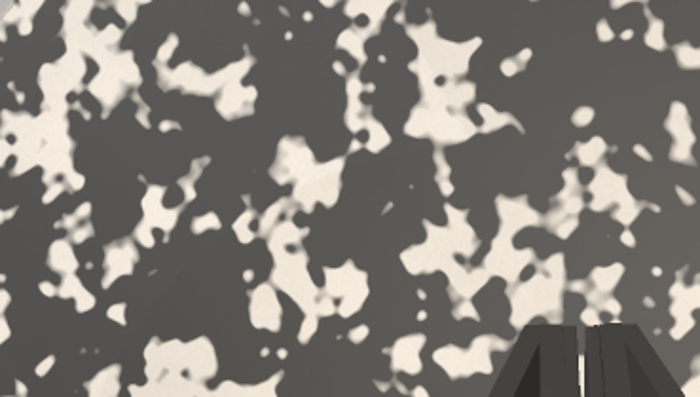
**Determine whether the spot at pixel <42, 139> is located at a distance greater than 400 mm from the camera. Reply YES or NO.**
NO.

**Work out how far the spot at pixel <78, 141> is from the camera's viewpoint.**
262 mm.

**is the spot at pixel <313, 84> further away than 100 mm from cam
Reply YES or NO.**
YES.

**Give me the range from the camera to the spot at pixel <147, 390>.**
260 mm.

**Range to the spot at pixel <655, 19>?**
225 mm.

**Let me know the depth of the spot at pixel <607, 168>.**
229 mm.

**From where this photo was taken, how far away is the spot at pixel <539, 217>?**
233 mm.

